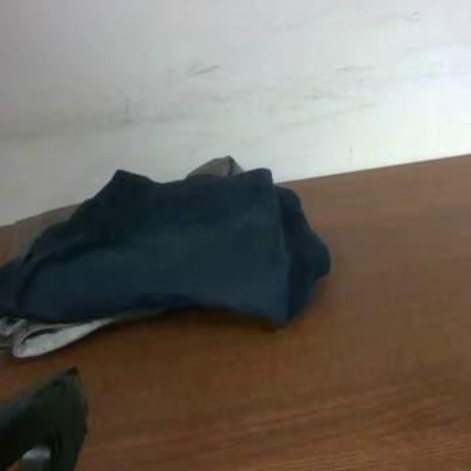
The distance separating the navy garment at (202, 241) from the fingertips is 322 millimeters.
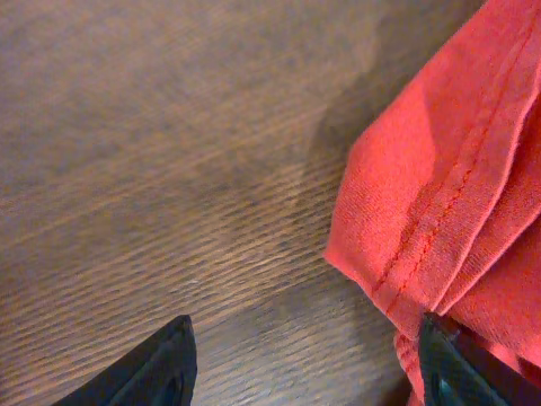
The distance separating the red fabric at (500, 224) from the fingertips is 60 millimeters.
